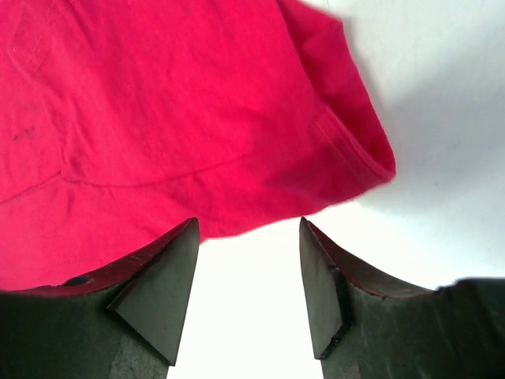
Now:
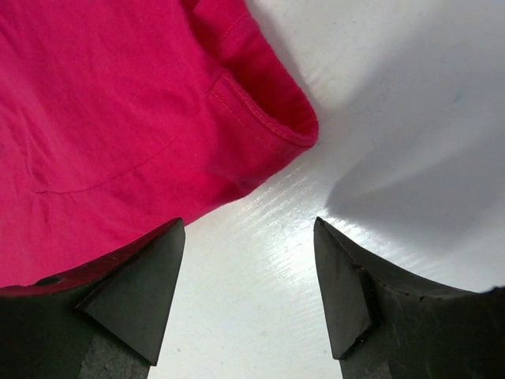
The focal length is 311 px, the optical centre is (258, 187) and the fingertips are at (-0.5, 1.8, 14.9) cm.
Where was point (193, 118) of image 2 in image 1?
[283, 140]
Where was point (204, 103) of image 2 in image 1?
[305, 130]
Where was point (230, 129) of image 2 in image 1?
[325, 156]
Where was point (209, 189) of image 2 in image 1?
[280, 205]
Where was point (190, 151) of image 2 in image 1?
[266, 168]
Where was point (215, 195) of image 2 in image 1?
[285, 210]
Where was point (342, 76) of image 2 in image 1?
[420, 125]
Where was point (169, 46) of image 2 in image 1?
[265, 70]
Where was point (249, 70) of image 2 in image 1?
[344, 107]
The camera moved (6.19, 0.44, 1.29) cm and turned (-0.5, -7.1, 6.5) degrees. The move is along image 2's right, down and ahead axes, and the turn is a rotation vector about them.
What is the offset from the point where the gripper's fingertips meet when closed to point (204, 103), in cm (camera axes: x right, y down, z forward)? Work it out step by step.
In image 1: (305, 130)
Lens distortion: small
Without the rotation = (305, 130) rotated by (0.5, 7.1, -6.5) degrees = (338, 118)
Disparity in x = 338 - 204 = 134 px
Pixels from centre = 338 - 258 = 80 px
Depth = (focal length · move right - pixels from centre · move ahead) / disparity = (311 · 6.19 - 80 · 1.29) / 134 = (1925.09 - 103.2) / 134 = 1821.89 / 134 = 13.6 cm
Right of the camera = (x - centre x) · depth / focal length = (204 - 258) · 13.6 / 311 = -2.4 cm
Down from the camera = (y - centre y) · depth / focal length = (103 - 187) · 13.6 / 311 = -3.7 cm
Offset = (right, down, depth) - fingertips = (-2.4, -3.7, 13.6) - (-0.5, 1.8, 14.9) = (-1.9, -5.5, -1.3) cm
Between the fingers? no
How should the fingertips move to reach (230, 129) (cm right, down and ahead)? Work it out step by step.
In image 1: (325, 156)
Lens distortion: small
Without the rotation = (325, 156) rotated by (0.5, 7.1, -6.5) degrees = (362, 142)
Disparity in x = 362 - 230 = 132 px
Pixels from centre = 362 - 258 = 104 px
Depth = (focal length · move right - pixels from centre · move ahead) / disparity = (311 · 6.19 - 104 · 1.29) / 132 = (1925.09 - 134.16) / 132 = 1790.93 / 132 = 13.6 cm
Right of the camera = (x - centre x) · depth / focal length = (230 - 258) · 13.6 / 311 = -1.2 cm
Down from the camera = (y - centre y) · depth / focal length = (129 - 187) · 13.6 / 311 = -2.5 cm
Offset = (right, down, depth) - fingertips = (-1.2, -2.5, 13.6) - (-0.5, 1.8, 14.9) = (-0.7, -4.3, -1.3) cm
Between the fingers? no
